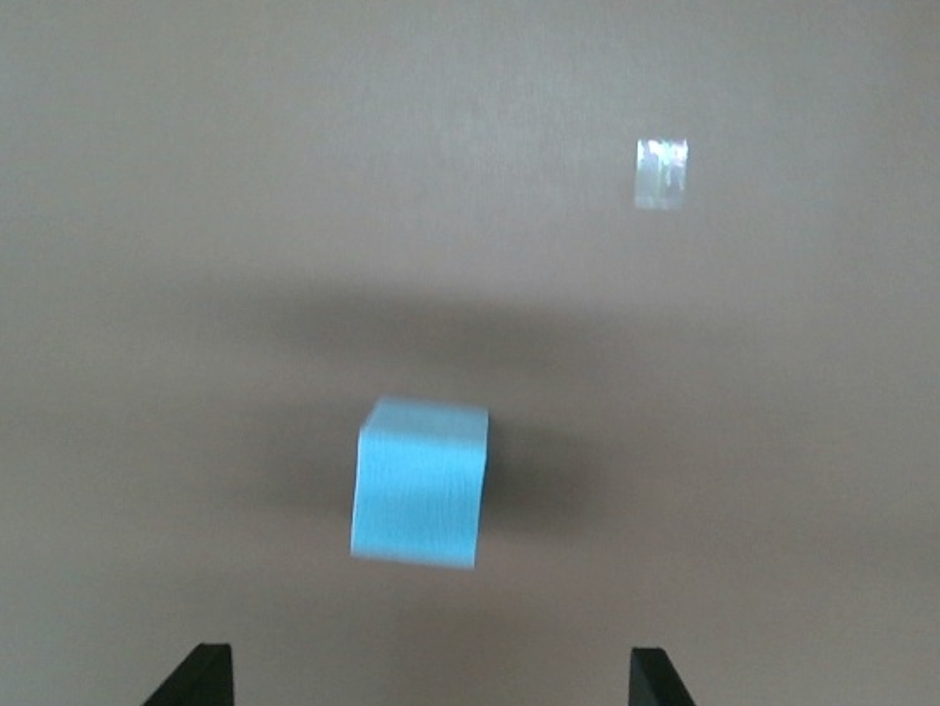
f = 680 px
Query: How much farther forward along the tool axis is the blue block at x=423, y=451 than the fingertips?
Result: approximately 5.6 inches
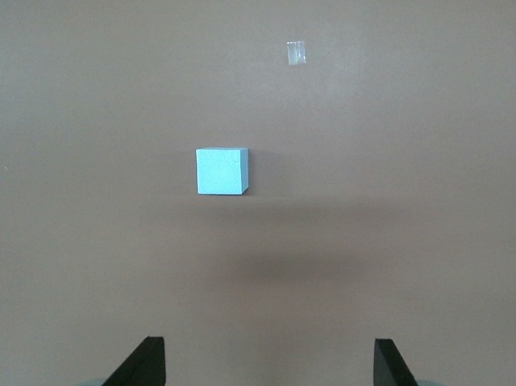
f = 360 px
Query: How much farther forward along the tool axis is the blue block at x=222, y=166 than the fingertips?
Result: approximately 12.3 inches
